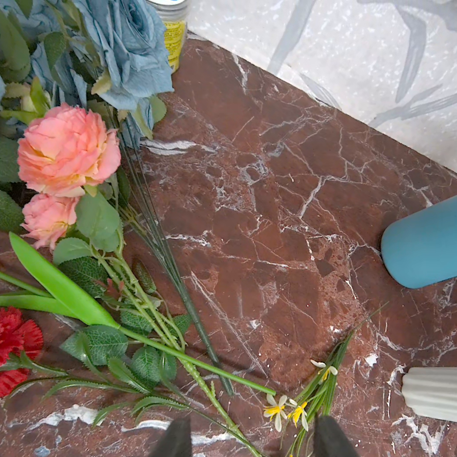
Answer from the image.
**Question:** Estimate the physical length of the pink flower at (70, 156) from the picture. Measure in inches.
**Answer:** 2.8

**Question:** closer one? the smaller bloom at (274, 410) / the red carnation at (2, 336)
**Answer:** red carnation

